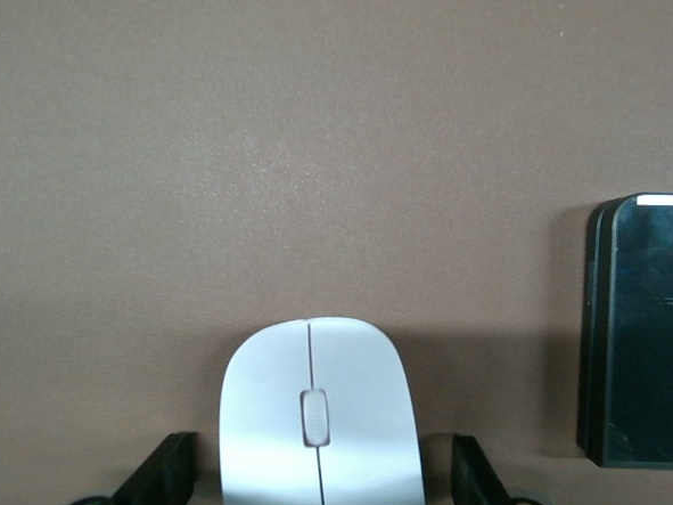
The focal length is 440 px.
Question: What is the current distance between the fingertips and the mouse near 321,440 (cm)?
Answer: 3.8 cm

